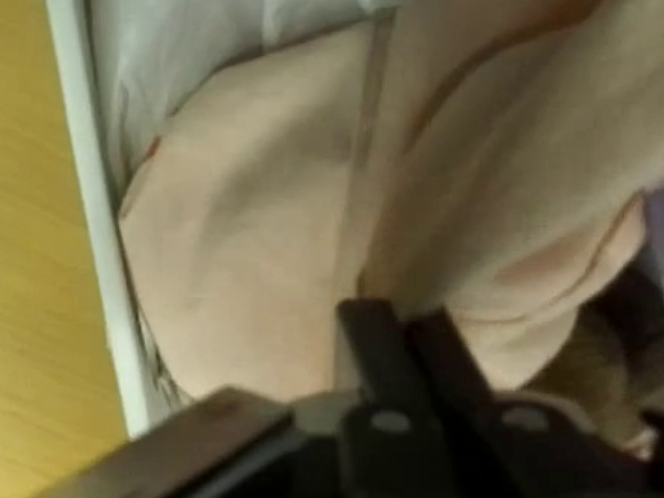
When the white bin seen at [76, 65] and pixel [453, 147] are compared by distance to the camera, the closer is pixel [453, 147].
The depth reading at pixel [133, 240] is 25.5 cm.
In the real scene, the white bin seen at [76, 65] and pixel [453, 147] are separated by 8.7 cm, point to point.
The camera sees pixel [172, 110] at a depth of 25.7 cm.
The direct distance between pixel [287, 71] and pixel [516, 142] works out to 7.4 cm.
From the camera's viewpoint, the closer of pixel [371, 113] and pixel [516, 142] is pixel [516, 142].
